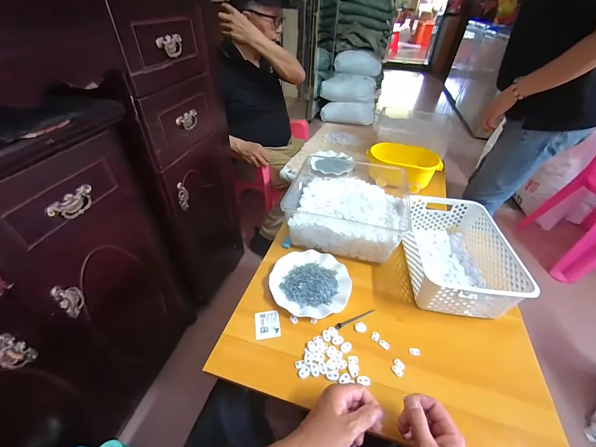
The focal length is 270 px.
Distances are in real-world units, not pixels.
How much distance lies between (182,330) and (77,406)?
378 mm

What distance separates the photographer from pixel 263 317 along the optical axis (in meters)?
0.56

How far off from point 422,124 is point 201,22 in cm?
92.9

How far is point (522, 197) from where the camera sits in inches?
65.00

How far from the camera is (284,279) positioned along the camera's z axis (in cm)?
62.5

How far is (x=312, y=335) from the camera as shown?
0.54 m

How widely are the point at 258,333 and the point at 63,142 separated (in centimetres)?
49.8

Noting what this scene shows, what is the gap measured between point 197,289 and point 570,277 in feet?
5.48

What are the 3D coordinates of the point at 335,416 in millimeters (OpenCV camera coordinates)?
(51, 259, 358)

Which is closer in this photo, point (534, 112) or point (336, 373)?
point (336, 373)

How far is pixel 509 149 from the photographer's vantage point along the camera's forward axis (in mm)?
866

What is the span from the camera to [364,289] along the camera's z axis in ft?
2.05

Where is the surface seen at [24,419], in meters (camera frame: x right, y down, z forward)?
(-0.515, 0.369, 0.502)

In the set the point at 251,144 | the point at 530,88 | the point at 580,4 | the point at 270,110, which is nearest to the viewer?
the point at 580,4

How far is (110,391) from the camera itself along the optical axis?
0.68m

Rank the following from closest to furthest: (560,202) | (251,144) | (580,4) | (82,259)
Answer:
(82,259) → (580,4) → (251,144) → (560,202)

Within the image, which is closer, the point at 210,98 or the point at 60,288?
the point at 60,288

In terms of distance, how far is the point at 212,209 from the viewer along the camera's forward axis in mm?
980

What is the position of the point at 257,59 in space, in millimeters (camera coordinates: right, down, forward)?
(-178, -716, 1163)

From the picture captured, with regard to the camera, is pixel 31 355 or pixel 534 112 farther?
pixel 534 112

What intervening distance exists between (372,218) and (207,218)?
587 mm

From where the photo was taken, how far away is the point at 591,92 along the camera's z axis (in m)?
0.68

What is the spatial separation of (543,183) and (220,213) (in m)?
1.93
